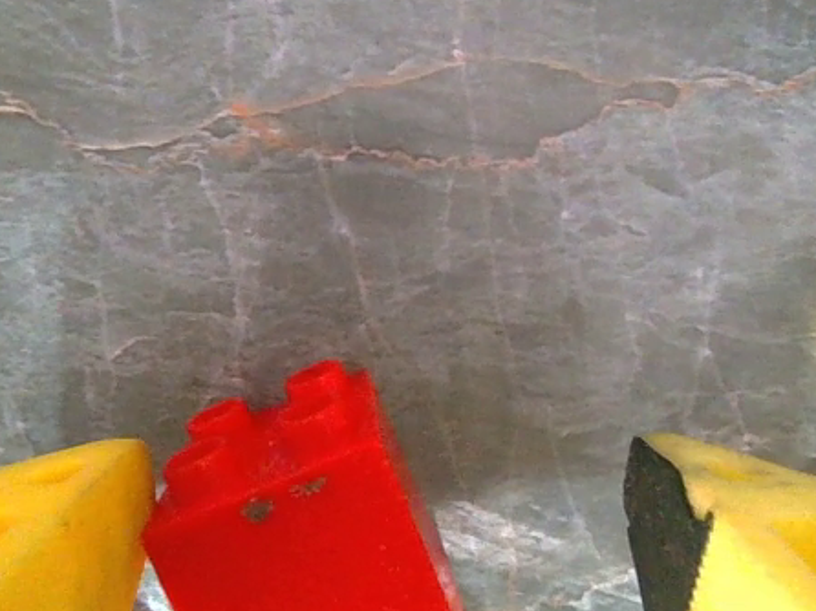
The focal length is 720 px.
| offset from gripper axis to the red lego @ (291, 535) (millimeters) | left: 11; down: 2 |
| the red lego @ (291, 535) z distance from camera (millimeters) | 88 |
